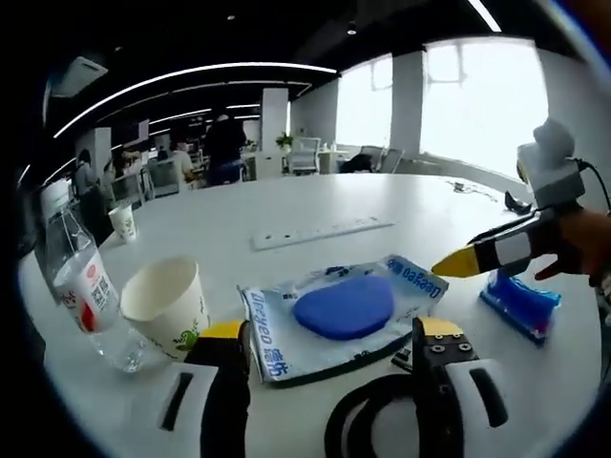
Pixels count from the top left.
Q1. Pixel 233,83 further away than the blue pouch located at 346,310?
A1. yes

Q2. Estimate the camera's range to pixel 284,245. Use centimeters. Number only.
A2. 32.6

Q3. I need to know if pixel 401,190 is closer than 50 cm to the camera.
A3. no

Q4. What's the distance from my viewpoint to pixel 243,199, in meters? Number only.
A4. 0.558

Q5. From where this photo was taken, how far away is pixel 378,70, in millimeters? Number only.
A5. 2586

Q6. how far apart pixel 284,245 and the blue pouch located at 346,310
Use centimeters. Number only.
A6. 17.3

